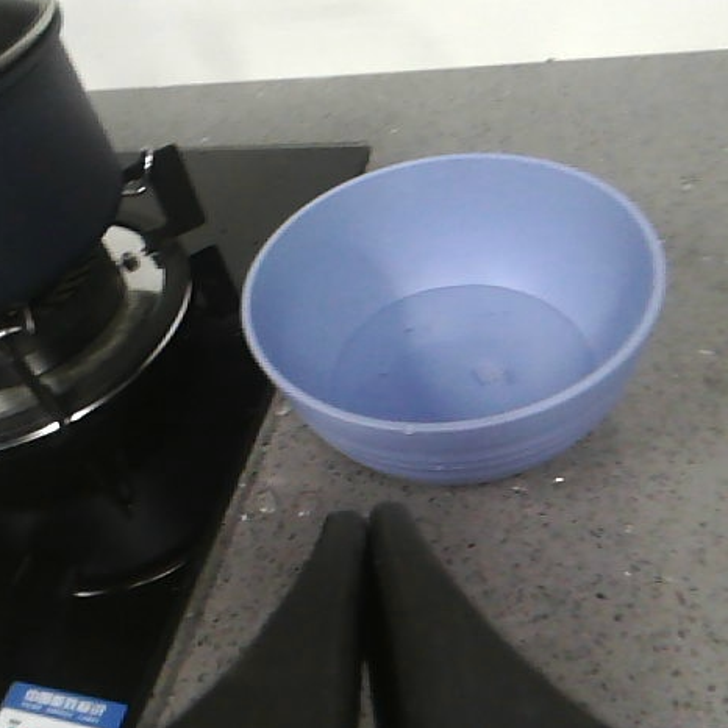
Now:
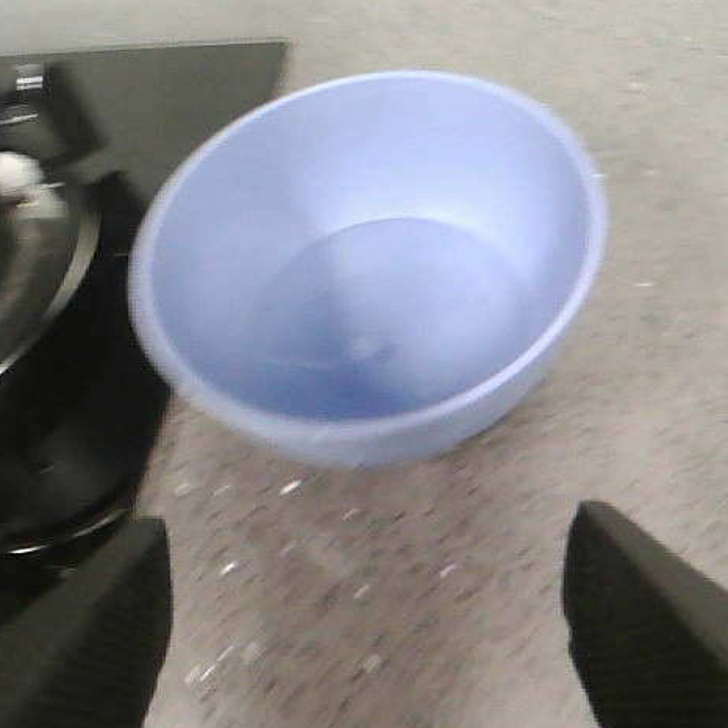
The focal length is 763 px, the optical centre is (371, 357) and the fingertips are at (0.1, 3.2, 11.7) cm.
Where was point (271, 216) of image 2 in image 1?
[355, 274]
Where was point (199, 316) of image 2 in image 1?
[288, 350]
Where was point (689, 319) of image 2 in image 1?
out of view
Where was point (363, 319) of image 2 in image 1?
[437, 360]
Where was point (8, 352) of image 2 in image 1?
[111, 387]
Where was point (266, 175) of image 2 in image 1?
[354, 236]
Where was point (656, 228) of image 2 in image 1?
[713, 305]
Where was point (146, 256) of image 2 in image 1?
[248, 289]
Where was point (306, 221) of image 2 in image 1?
[386, 282]
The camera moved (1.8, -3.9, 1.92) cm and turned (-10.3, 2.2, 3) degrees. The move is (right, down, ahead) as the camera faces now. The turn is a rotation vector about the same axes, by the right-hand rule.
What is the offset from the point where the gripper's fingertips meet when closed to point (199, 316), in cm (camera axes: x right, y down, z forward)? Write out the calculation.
Same point in image 1: (288, 350)
Lens distortion: small
Without the rotation = (288, 350) rotated by (10.3, -2.2, -3) degrees = (253, 216)
Disparity in y = 216 - 316 = -100 px
Pixels from centre = 216 - 357 = -141 px
Depth = (focal length * move down - pixels from centre * move ahead) / disparity = (763 * (-3.9) - (-141) * 1.92) / (-100) = (-2975.7 - (-270.72)) / (-100) = -2704.98 / (-100) = 27.0 cm
Right of the camera = (x - centre x) * depth / focal length = (199 - 371) * 27.0 / 763 = -6.1 cm
Down from the camera = (y - centre y) * depth / focal length = (316 - 357) * 27.0 / 763 = -1.5 cm
From the fingertips = (right, down, depth) - fingertips = (-6.1, -1.5, 27.0) - (0.1, 3.2, 11.7) = (-6.2, -4.7, 15.3) cm
If I closed now, would that point be between the fingertips? no
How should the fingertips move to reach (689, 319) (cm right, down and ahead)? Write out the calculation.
Same point in image 1: out of view, so can't triangulate
Depth ≈ 28.8 cm
Right of the camera = (x - centre x) * depth / focal length = (689 - 371) * 28.8 / 763 = 12.0 cm
Down from the camera = (y - centre y) * depth / focal length = (319 - 357) * 28.8 / 763 = -1.4 cm
From the fingertips = (right, down, depth) - fingertips = (12.0, -1.4, 28.8) - (0.1, 3.2, 11.7) = (11.9, -4.6, 17.1) cm
If I closed now, would that point be between the fingertips? no
